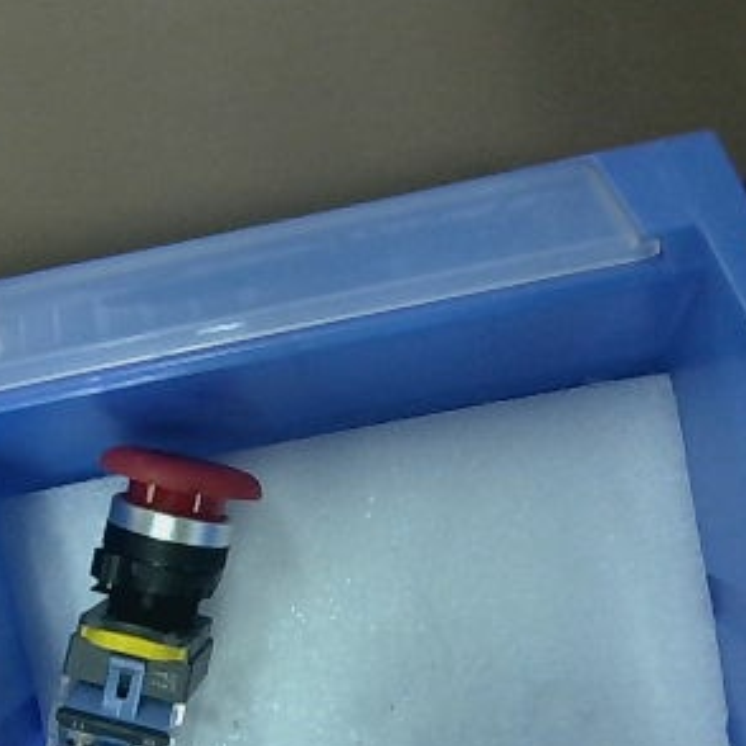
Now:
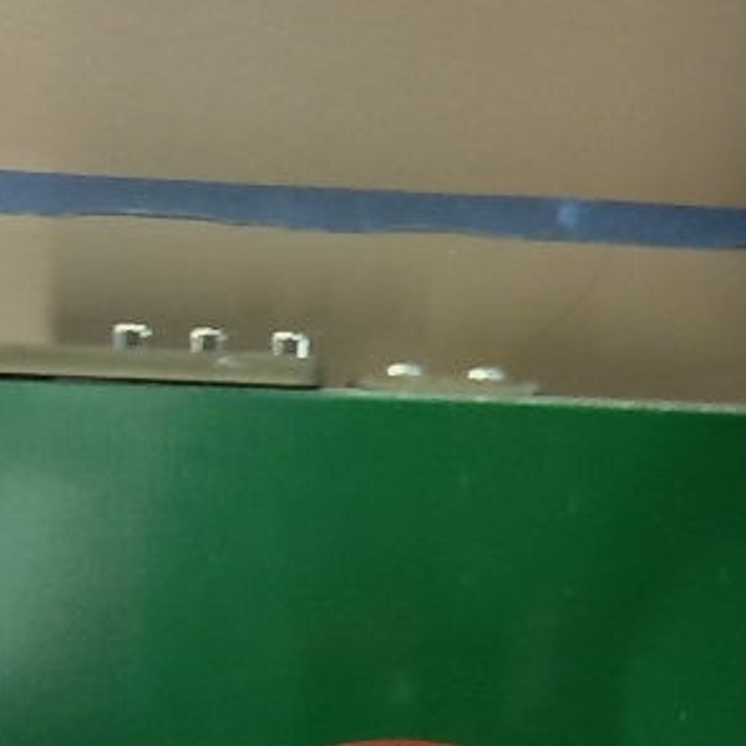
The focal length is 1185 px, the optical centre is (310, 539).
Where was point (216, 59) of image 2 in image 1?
out of view
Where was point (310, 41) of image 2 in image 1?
out of view
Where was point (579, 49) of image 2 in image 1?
out of view
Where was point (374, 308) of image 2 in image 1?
out of view
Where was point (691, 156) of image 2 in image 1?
out of view
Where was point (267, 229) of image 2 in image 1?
out of view
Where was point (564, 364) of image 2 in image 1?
out of view
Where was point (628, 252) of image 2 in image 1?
out of view
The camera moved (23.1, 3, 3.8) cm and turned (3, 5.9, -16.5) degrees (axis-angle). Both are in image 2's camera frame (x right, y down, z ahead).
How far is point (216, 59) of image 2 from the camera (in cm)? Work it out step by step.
Match in image 1: out of view, so can't triangulate
Depth by eye ≈ 26.8 cm
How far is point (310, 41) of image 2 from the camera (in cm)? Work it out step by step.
Match in image 1: out of view, so can't triangulate
Depth by eye ≈ 26.7 cm
